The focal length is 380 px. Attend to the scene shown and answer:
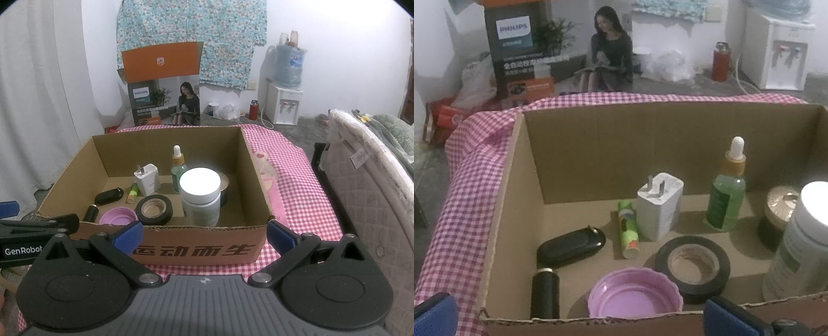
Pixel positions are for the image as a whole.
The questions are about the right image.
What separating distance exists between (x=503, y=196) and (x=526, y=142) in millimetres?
110

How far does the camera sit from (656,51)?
6.172ft

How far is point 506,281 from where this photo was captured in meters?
0.233

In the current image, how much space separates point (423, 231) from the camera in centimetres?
103.1

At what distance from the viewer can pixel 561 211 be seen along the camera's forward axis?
40.6 centimetres

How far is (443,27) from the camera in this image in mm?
1564

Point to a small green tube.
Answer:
(627, 229)

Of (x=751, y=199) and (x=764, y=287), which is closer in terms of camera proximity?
(x=764, y=287)

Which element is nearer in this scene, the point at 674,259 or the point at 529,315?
the point at 529,315

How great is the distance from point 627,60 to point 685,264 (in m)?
0.996

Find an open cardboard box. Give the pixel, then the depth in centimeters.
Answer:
[507,198], 26.0 centimeters

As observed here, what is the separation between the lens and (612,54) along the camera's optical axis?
121.8 centimetres

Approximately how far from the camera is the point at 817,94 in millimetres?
1817

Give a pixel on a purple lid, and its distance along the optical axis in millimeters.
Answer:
(635, 295), 311 millimeters

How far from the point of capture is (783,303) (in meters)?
0.186

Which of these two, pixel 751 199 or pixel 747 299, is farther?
pixel 751 199

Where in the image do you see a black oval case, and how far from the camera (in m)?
(571, 245), 0.348 m

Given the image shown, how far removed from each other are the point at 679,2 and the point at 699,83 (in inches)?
16.36

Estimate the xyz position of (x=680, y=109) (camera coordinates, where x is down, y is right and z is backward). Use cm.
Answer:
(-5.6, 5.8, -36.6)

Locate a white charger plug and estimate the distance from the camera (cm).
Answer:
[659,205], 34.4 cm

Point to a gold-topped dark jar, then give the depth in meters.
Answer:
(780,214), 0.341 meters

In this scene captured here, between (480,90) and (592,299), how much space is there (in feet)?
4.083

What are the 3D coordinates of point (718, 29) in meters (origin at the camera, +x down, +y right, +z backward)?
(-0.715, 0.504, -1.855)
